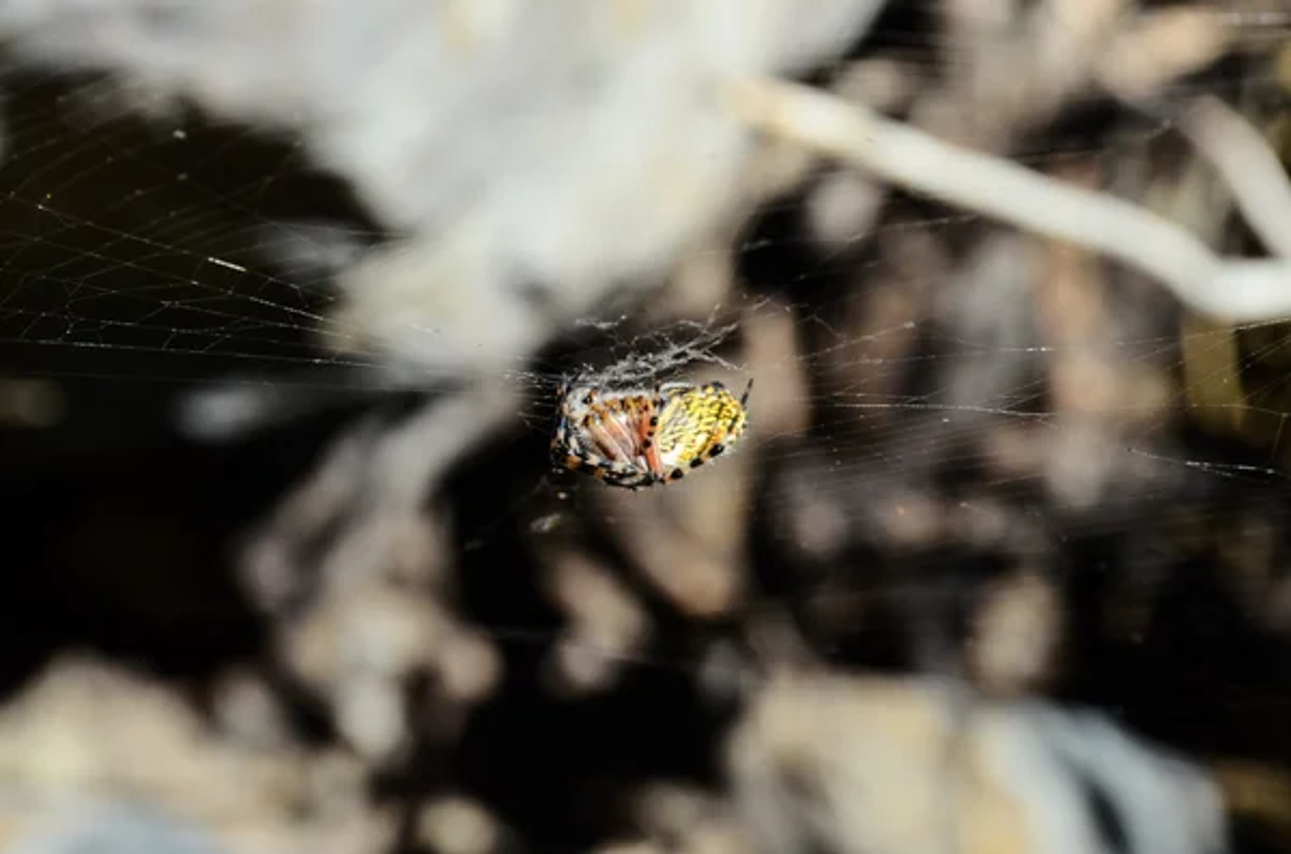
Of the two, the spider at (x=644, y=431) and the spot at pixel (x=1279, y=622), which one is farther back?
The spot at pixel (x=1279, y=622)
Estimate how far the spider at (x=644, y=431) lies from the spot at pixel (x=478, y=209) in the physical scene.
4.5 centimetres
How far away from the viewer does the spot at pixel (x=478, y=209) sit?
16.7 centimetres
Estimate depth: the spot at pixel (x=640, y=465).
13.5 centimetres
